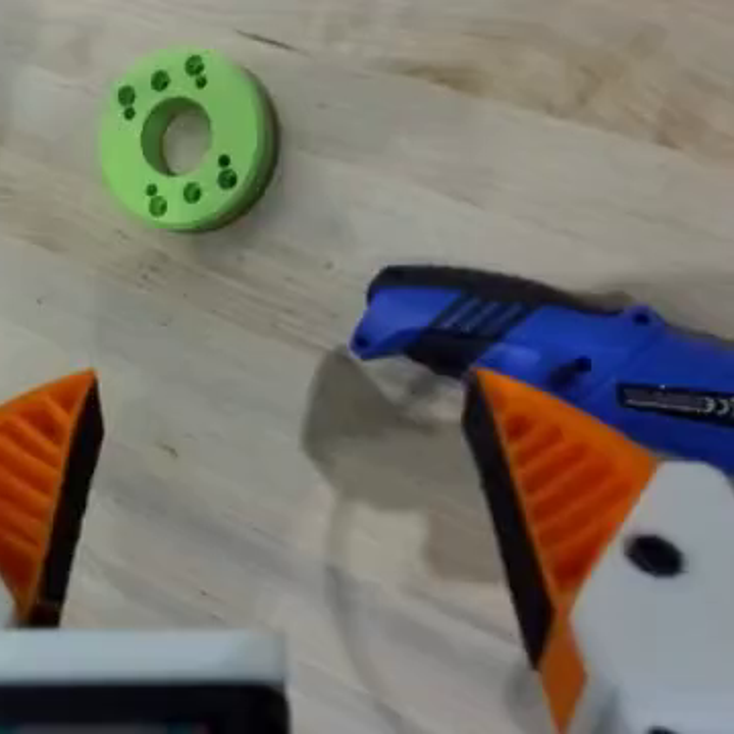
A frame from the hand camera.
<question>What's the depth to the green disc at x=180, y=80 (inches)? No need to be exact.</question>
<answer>Roughly 14 in</answer>
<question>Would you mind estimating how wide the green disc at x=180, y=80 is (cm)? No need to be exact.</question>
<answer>Roughly 9 cm</answer>
